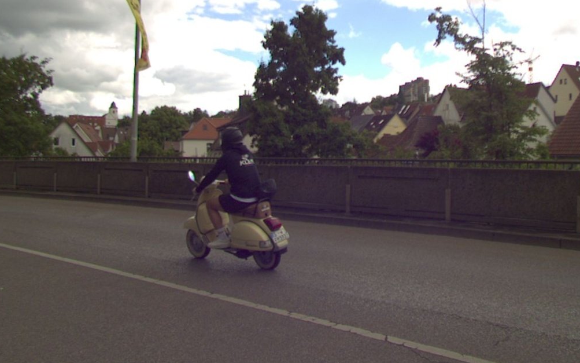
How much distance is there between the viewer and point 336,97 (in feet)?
73.3

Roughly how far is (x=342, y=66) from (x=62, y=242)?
16.2 metres

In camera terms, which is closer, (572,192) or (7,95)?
(572,192)

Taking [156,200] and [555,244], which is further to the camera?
[156,200]

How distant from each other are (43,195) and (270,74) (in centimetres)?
901

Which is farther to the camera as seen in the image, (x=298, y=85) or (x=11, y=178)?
(x=298, y=85)

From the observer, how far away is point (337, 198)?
6469 millimetres

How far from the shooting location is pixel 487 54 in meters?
17.2

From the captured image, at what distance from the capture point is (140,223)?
11.8 m

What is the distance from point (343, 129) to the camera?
71.7 ft

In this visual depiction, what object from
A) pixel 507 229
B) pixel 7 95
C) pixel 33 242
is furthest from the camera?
pixel 7 95

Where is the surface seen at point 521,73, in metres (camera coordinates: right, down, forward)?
(7.49, -3.36, 18.00)

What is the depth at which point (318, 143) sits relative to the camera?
2083 cm

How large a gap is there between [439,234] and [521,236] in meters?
1.31

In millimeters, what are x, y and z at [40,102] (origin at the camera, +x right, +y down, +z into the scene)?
(-13845, -4326, 33034)

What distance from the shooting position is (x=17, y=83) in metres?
31.7

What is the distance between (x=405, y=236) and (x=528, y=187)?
2064 millimetres

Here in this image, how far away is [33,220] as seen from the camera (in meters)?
12.7

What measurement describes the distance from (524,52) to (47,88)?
86.5 ft

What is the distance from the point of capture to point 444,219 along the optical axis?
9.59 metres

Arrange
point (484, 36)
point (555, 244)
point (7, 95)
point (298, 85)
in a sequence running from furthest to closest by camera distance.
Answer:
point (7, 95), point (298, 85), point (484, 36), point (555, 244)

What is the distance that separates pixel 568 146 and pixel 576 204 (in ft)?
116

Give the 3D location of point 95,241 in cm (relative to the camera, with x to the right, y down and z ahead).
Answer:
(-318, 93, 981)
